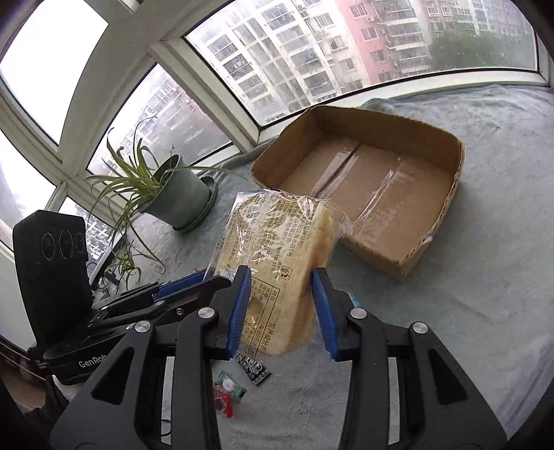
Pixel (421, 62) sits 25.9 cm from the camera.
The estimated depth of pixel (402, 337) from the camera is 6.4 cm.
The straight-line distance between pixel (244, 327) and pixel (421, 62) is 50.0 cm.
